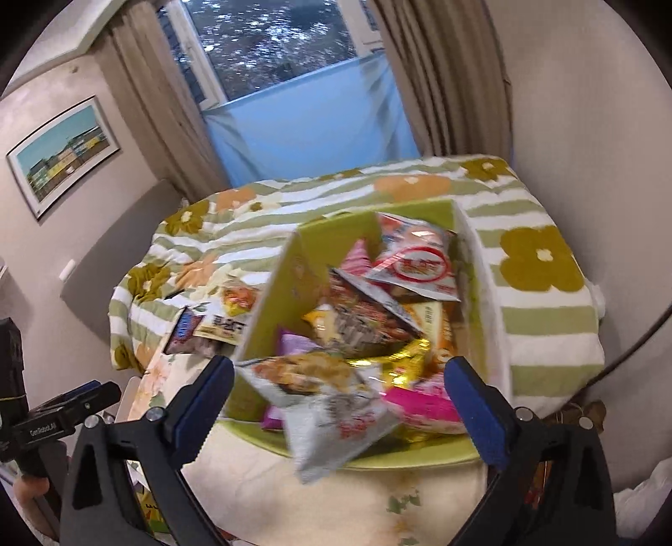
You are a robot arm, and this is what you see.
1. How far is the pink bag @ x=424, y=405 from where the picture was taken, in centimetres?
Roughly 18.0 cm
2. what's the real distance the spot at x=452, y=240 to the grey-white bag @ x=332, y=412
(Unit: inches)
Roughly 11.0 in
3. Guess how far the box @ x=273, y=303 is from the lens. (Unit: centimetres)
Roughly 32.4 cm
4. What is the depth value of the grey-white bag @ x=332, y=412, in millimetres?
Roughly 168 mm
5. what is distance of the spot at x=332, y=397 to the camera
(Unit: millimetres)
Roughly 177 mm
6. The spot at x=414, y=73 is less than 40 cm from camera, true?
No
